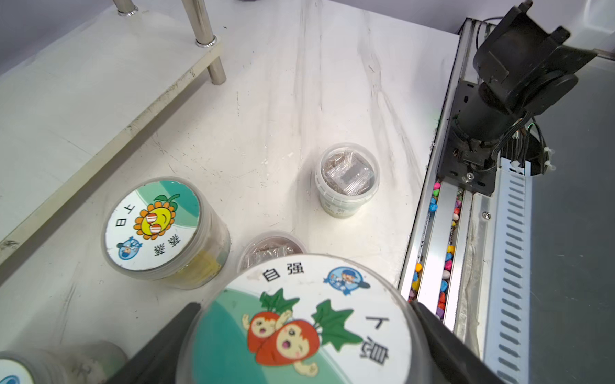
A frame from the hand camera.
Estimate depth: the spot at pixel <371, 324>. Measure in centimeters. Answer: 8.1 centimeters
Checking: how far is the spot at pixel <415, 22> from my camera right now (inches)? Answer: 20.3 inches
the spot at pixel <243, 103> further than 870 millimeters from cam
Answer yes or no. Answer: no
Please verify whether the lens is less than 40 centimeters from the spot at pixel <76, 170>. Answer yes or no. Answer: yes
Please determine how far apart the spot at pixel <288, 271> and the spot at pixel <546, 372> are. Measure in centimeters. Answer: 30.2 centimeters
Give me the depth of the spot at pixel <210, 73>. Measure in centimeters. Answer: 37.5 centimeters
